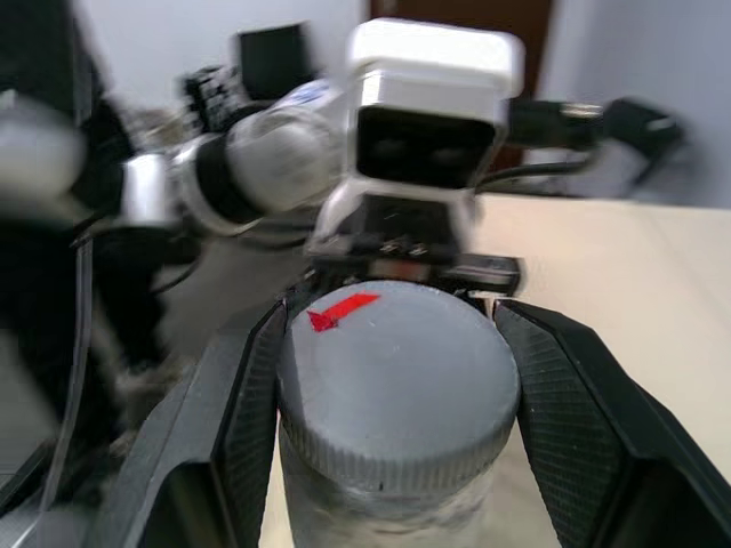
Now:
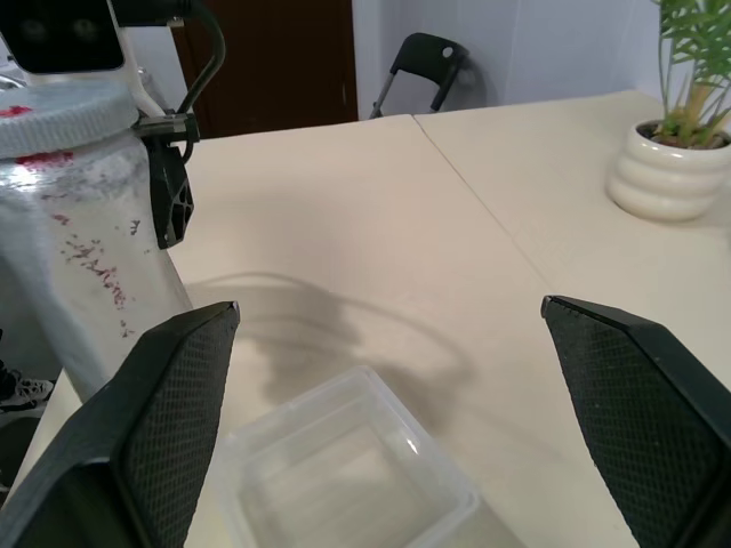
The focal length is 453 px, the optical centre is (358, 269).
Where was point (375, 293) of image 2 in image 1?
hidden
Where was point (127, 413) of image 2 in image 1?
on the gripper
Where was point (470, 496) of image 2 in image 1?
out of view
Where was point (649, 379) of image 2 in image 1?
on the gripper
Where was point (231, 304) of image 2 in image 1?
on the gripper
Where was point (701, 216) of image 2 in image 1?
out of view
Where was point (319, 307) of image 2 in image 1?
hidden
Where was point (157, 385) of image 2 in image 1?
on the gripper
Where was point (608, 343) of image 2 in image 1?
on the gripper
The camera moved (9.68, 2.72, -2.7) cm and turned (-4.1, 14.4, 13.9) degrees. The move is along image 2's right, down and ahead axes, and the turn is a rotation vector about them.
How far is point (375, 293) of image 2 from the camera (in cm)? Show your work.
In image 1: hidden, so can't triangulate
Depth: about 37.8 cm
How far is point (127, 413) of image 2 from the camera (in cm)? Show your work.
In image 1: it moves with the camera, so can't triangulate
Depth: about 5.9 cm
